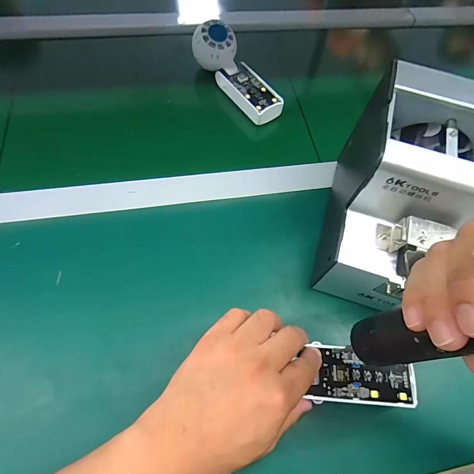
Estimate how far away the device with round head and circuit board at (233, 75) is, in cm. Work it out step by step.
Opposite edges: (199, 24), (270, 121)
Actual size: about 17.1 cm
Size in the image = sqrt((270 - 199)^2 + (121 - 24)^2) = 120 px
Focal length: about 310 px
Distance from the camera = focal length * actual size / size in the image = 310 * 17.1 / 120 = 44.2 cm
